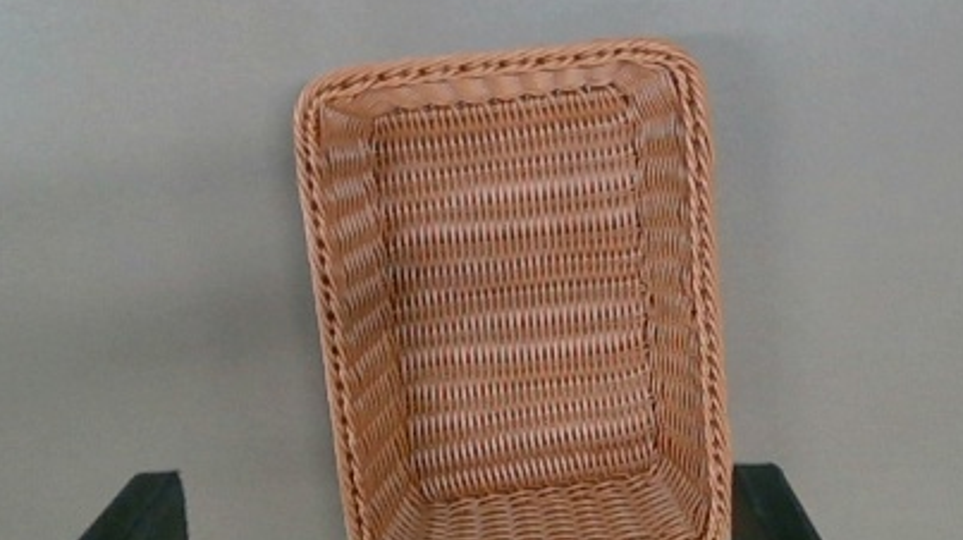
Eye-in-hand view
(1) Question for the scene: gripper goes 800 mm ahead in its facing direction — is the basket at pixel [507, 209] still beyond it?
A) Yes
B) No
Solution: B) No
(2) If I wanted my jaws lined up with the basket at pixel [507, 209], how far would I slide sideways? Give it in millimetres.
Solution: right 6 mm
